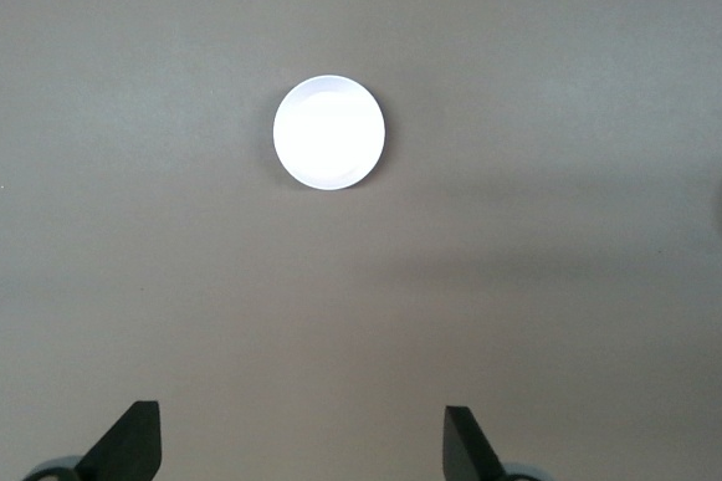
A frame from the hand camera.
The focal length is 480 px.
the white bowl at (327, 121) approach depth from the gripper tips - 15.2 inches
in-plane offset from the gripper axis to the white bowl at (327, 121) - 0.1 inches right and 6.8 inches up
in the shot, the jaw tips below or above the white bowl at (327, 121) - below
